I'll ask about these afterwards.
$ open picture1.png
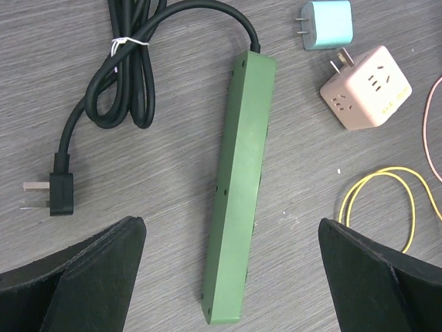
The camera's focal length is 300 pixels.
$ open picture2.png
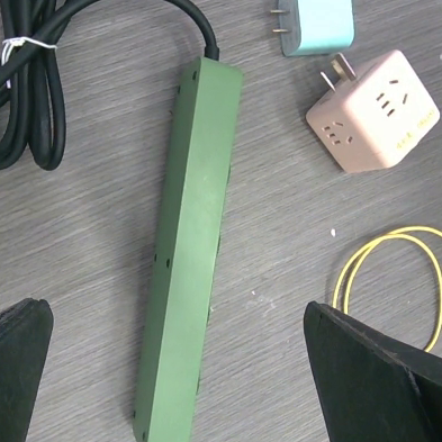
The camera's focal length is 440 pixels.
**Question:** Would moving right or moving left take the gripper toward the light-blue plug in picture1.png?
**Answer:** right

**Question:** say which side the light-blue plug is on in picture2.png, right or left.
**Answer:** right

